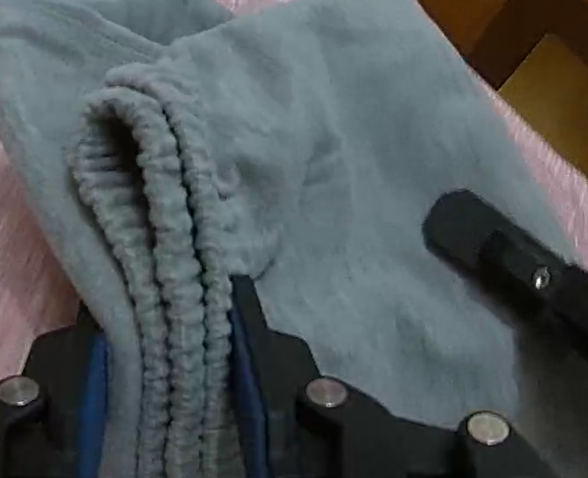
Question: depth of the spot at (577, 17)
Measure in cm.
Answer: Approximately 122.4 cm.

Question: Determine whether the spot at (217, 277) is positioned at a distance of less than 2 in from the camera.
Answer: No.

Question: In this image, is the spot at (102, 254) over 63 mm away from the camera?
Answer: Yes.

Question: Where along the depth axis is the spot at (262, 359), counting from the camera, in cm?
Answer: Approximately 9.3 cm.

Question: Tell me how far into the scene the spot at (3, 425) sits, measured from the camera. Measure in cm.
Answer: Approximately 6.6 cm.

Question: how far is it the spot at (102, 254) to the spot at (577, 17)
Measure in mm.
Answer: Approximately 1494 mm.

